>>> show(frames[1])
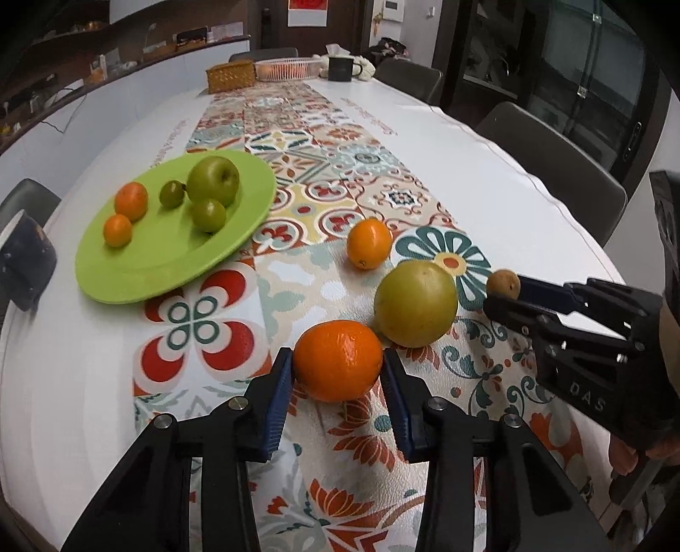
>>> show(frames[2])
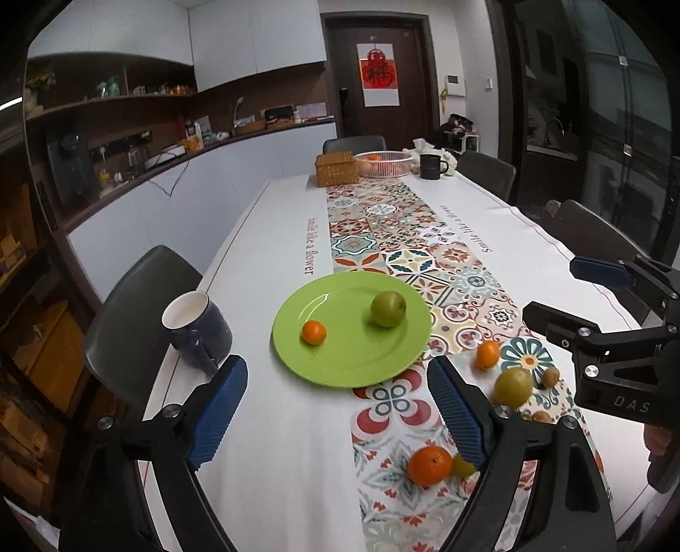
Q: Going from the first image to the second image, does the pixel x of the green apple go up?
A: yes
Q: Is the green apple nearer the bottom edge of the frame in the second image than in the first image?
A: yes
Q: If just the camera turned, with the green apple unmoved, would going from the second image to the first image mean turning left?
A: no
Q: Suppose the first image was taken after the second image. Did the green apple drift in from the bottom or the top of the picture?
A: the bottom
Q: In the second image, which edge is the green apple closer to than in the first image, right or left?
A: right
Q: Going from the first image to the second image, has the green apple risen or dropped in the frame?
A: dropped
